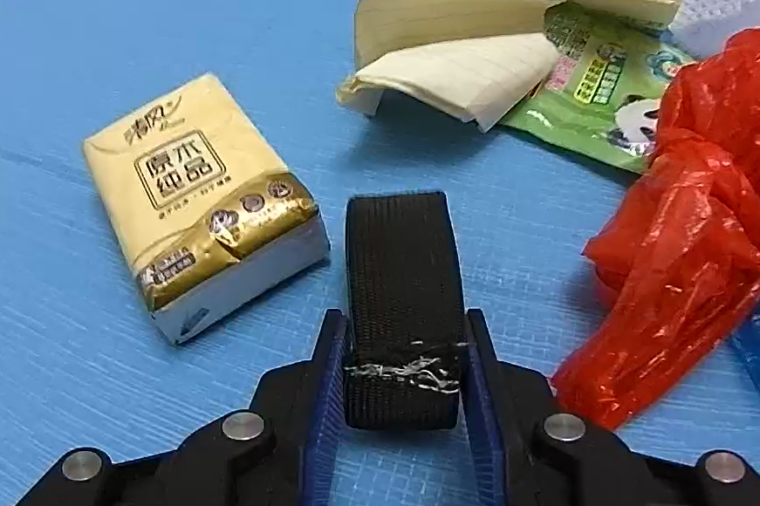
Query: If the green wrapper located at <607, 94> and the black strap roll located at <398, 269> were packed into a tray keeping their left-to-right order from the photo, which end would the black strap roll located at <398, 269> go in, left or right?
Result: left
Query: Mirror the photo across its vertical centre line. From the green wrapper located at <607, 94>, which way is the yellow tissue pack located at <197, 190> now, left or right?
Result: right
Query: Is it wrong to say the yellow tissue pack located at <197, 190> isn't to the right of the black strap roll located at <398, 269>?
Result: no
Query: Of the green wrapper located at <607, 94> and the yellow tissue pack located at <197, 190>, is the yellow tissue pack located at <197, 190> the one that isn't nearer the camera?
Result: no
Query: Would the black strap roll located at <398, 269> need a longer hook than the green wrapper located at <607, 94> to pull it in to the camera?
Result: no
